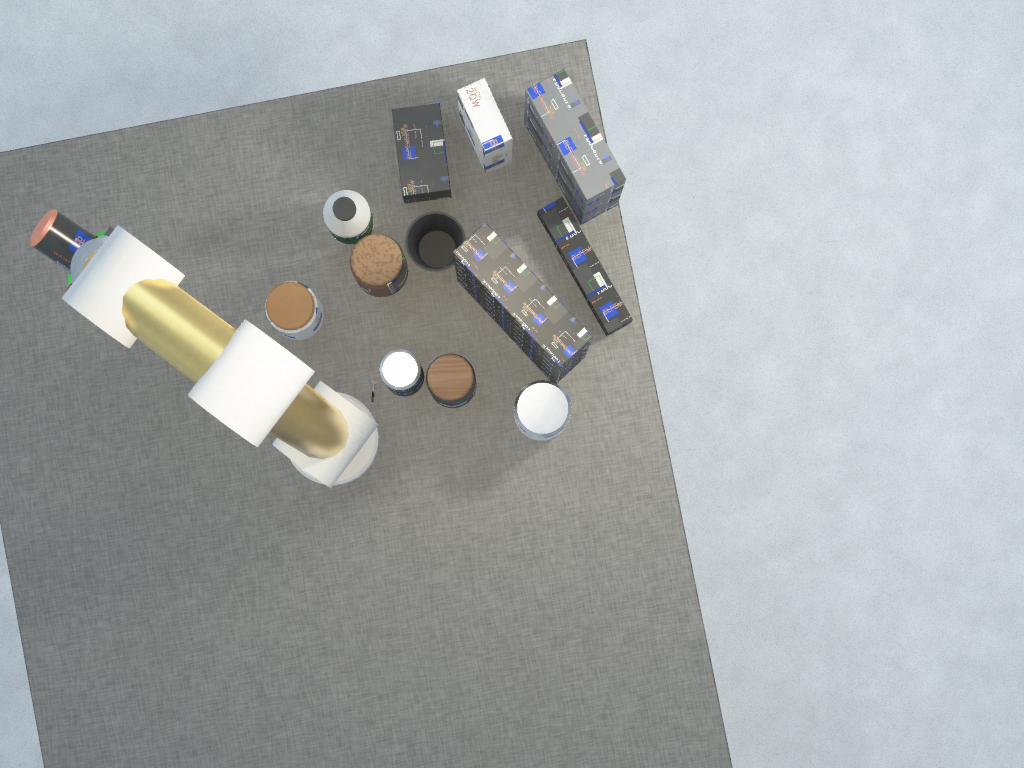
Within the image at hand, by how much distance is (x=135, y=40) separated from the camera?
152.39 inches

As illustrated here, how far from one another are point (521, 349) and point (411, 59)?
95.6cm

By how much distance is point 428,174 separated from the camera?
3031mm

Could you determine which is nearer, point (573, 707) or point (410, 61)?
point (573, 707)

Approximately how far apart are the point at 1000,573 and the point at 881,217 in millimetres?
626

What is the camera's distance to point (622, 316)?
304.2 centimetres

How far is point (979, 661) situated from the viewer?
380.1cm

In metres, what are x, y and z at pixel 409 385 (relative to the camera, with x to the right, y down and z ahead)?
(-0.132, 0.002, 2.946)

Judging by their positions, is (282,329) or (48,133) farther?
(48,133)

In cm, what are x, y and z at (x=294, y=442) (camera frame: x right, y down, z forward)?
(-25.7, 6.9, 270.8)

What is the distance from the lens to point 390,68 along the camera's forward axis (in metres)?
3.869

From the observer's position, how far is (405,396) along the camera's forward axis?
307.8 cm

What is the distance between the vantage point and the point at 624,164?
3858 mm

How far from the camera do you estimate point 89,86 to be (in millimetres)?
3865

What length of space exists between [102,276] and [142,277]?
1.72 inches

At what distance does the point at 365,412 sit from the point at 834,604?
1108 millimetres

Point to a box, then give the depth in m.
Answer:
(485,125), 2.916 m

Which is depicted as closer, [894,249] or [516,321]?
[516,321]
